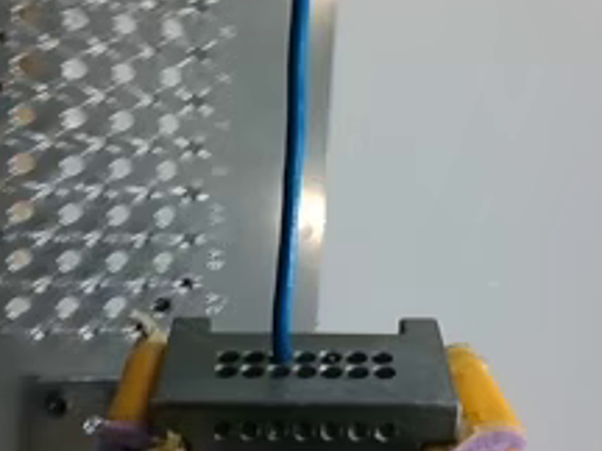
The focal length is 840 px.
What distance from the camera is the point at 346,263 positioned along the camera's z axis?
0.396 m

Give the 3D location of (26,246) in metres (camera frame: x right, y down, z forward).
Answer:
(-0.115, 0.009, 0.350)

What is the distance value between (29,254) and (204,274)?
0.244 feet

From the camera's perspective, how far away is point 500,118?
0.403m

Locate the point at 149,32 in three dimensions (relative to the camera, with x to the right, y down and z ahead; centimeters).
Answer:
(-6.4, -8.1, 35.5)

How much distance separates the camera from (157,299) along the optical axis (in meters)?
0.366

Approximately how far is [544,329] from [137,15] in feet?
0.809

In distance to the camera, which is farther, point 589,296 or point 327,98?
point 589,296

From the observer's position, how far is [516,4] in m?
0.399

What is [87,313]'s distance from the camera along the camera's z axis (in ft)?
1.176

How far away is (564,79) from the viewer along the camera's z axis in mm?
410

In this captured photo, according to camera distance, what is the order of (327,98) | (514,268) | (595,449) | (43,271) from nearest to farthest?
(43,271) → (327,98) → (514,268) → (595,449)

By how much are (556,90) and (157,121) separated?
0.631ft

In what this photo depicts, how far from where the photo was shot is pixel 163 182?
1.187ft

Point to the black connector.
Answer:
(307, 368)

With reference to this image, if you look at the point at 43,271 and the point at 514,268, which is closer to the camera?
the point at 43,271

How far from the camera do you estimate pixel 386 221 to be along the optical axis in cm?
39.5

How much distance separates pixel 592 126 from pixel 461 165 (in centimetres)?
7.2
